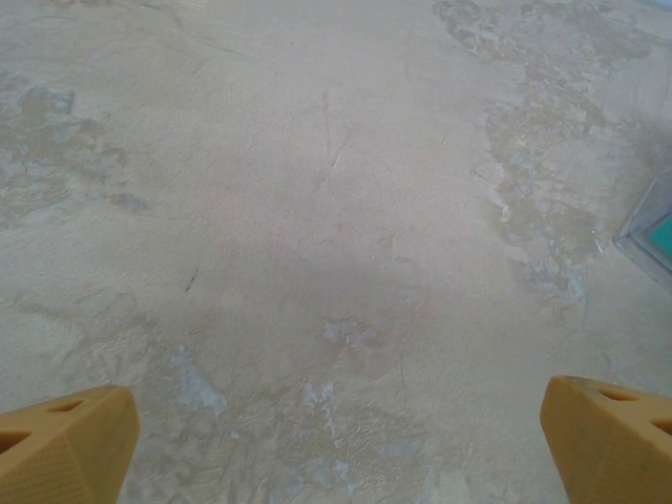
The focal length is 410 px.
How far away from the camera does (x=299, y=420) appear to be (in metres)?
0.180

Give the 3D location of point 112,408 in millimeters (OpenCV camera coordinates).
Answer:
(-47, 34, 87)

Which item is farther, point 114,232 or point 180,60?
point 180,60

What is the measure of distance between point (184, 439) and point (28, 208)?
13.2 centimetres

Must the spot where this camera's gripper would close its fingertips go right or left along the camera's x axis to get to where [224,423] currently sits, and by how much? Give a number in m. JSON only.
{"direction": "left", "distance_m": 0.046}

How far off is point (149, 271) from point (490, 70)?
0.305 m

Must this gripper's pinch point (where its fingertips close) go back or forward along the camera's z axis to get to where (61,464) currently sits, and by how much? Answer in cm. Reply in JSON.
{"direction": "back", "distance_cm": 2.2}

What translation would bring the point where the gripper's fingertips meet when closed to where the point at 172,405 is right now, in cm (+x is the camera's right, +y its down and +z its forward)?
(-6.8, 3.1, 7.7)

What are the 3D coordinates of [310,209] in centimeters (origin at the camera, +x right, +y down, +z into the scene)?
(-1.2, -2.3, 23.2)

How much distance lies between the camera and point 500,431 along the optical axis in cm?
19.9

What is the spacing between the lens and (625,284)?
0.863 ft

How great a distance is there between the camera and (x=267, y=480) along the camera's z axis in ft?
0.546

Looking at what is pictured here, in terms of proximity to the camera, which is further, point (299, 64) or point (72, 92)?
point (299, 64)

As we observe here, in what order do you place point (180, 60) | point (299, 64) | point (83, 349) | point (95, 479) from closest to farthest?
1. point (95, 479)
2. point (83, 349)
3. point (180, 60)
4. point (299, 64)

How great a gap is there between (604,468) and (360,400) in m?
0.127

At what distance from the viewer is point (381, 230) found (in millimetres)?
237

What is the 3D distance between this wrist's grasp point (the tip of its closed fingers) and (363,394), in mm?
104

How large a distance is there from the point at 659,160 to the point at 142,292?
15.75 inches

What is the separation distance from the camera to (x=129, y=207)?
0.678 ft

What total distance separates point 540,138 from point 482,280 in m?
0.146

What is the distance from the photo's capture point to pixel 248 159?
0.238m

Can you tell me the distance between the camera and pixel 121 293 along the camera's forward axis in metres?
0.186

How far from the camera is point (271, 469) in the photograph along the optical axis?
6.63 inches

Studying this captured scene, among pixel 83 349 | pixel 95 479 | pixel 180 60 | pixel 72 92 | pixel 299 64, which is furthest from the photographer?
pixel 299 64

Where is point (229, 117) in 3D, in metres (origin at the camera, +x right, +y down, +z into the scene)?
(-0.062, -0.081, 0.249)

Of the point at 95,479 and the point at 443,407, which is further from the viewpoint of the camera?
the point at 443,407

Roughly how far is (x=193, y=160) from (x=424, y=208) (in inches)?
5.46
